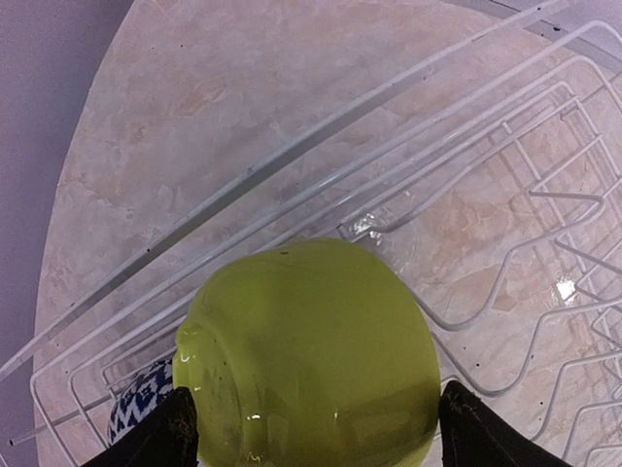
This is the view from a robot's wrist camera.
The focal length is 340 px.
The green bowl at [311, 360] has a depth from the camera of 8.1 cm.
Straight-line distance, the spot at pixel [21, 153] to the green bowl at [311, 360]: 30.8 cm.
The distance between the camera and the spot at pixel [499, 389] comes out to 18.0 cm.
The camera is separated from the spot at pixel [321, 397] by 7.8 cm.
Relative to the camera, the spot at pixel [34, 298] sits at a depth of 24.7 cm.
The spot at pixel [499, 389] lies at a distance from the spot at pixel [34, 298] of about 38.8 cm.
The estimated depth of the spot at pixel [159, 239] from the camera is 21.6 cm.
